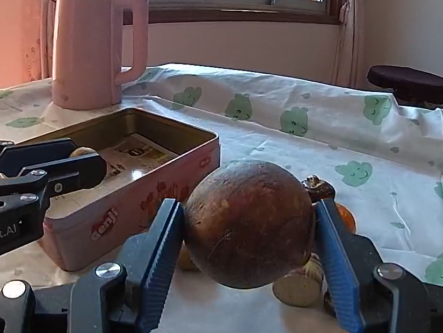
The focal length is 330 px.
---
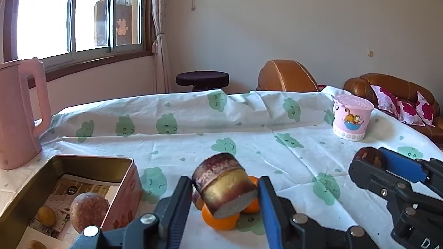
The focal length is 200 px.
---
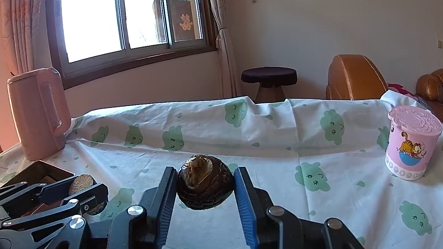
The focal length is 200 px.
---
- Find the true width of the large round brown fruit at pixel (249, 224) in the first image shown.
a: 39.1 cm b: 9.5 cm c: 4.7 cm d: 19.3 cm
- c
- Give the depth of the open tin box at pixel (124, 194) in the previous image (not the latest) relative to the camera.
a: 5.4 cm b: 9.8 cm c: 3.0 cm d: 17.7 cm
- d
